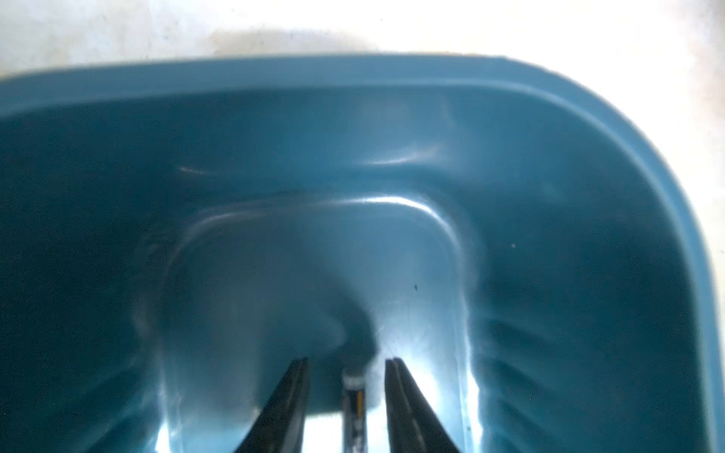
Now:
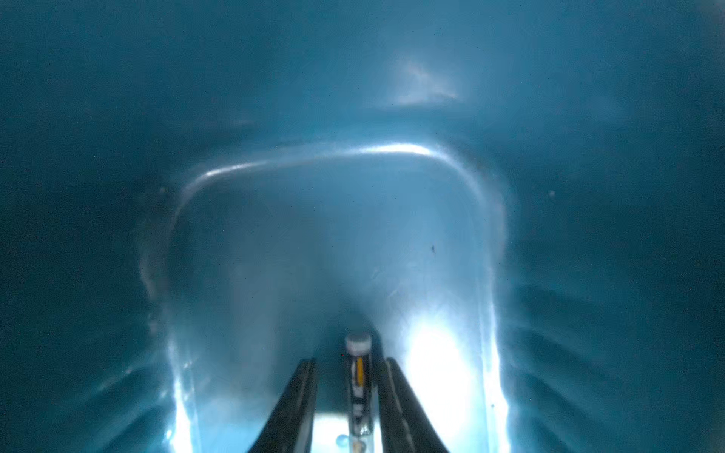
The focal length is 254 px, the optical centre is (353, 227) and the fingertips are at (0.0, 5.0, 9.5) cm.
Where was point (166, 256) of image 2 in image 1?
[160, 294]
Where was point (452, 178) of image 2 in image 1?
[432, 226]
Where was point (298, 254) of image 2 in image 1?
[290, 292]
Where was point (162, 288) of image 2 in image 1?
[154, 325]
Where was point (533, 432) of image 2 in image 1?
[504, 450]
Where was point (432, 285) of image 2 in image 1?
[415, 320]
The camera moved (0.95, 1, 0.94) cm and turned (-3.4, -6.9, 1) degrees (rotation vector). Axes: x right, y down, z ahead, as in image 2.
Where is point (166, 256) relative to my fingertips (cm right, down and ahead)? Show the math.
Same point in image 1: (160, 294)
Lens distortion: small
With the camera's turn undone = (160, 294) rotated by (3.4, 6.9, -1) degrees = (207, 276)
Parallax in x = 207 - 166 = 41 px
Pixels from centre = 207 - 353 = -146 px
Depth = (focal length * move right - pixels from centre * move ahead) / parallax = (254 * 0.95 - (-146) * 0.94) / 41 = (241.3 - (-137.24)) / 41 = 378.54 / 41 = 9.2 cm
Right of the camera = (x - centre x) * depth / focal length = (166 - 353) * 9.2 / 254 = -6.8 cm
Down from the camera = (y - centre y) * depth / focal length = (256 - 227) * 9.2 / 254 = 1.1 cm
From the fingertips = (right, down, depth) - fingertips = (-6.8, 1.1, 9.2) - (0.0, 5.0, 9.5) = (-6.8, -3.9, -0.3) cm
Between the fingers? no
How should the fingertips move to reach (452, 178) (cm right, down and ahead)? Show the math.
Same point in image 1: (432, 226)
Lens distortion: small, but non-square pixels can throw off triangulation
Depth ~ 9.7 cm
Right of the camera ~ 3.8 cm
Down from the camera ~ -1.7 cm
From the fingertips = (right, down, depth) - fingertips = (3.8, -1.7, 9.7) - (0.0, 5.0, 9.5) = (3.8, -6.7, 0.2) cm
Between the fingers? no
